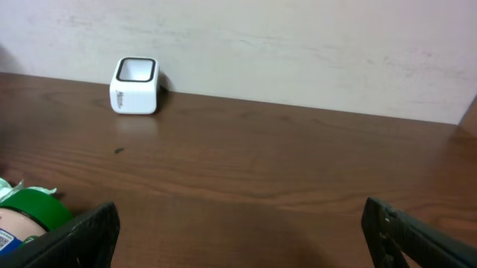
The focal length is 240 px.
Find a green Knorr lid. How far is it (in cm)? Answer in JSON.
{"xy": [30, 201], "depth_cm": 21.4}
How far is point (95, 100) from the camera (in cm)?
52.7
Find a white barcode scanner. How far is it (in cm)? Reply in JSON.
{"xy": [133, 86], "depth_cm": 46.7}
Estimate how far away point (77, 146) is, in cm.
38.6
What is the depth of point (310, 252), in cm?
26.8
